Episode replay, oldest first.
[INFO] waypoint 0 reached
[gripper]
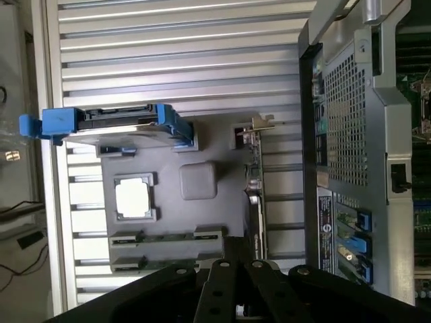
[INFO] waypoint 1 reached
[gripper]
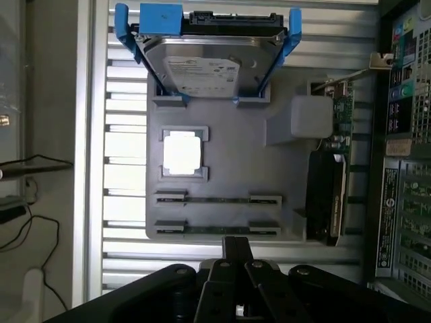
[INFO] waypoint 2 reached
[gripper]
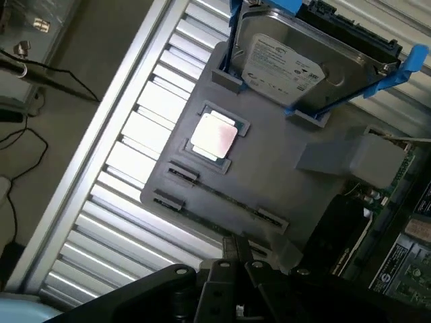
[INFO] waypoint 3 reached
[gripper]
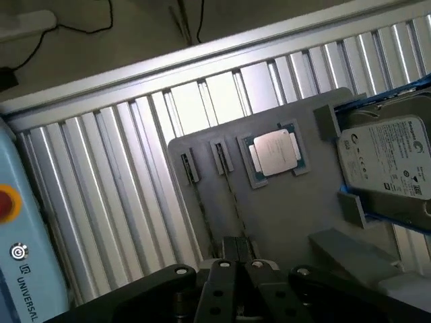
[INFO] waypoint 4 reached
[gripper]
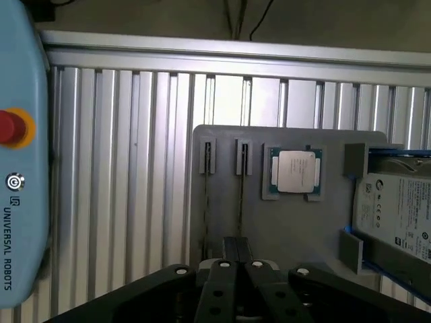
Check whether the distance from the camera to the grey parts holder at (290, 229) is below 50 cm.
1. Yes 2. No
1
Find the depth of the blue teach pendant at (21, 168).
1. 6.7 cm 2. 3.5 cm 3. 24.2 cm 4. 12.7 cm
3
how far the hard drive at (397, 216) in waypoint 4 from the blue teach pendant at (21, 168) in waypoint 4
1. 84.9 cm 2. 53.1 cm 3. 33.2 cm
3
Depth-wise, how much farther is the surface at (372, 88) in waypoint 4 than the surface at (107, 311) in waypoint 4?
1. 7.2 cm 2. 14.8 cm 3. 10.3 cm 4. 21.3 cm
4
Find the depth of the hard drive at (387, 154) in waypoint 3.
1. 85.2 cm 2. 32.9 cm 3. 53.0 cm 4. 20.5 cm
4
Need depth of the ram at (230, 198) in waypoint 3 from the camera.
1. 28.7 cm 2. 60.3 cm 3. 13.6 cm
1
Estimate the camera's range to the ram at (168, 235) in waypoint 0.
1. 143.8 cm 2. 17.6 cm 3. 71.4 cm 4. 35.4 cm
4
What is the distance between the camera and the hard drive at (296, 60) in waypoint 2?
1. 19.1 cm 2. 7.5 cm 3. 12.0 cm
1
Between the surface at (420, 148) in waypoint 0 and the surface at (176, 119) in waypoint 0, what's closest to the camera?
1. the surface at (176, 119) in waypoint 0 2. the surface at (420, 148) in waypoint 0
1
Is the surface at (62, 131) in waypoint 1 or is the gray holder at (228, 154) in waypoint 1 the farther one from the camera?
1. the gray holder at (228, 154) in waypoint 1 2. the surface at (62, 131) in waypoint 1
2
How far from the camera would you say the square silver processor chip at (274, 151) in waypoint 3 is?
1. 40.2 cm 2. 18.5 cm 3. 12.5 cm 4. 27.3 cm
4
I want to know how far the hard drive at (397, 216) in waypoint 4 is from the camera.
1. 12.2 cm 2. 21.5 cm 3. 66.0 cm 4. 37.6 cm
2
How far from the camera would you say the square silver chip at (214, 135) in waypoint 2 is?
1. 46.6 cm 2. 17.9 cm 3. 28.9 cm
3
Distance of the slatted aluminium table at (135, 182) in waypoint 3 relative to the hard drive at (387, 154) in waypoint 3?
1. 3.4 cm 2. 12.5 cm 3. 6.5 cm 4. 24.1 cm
4
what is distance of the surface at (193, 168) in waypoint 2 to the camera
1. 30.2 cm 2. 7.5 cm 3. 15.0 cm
1
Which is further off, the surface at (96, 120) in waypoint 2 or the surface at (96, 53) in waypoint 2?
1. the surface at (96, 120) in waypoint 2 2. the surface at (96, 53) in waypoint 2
2
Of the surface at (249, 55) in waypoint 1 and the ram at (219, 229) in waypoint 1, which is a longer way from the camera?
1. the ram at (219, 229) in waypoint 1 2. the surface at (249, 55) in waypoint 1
1
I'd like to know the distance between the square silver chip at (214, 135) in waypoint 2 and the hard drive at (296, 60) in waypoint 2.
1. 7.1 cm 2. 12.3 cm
2
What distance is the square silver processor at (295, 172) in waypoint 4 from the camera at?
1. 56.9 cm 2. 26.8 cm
2
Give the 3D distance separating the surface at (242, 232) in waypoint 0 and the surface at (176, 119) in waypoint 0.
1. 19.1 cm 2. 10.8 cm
1
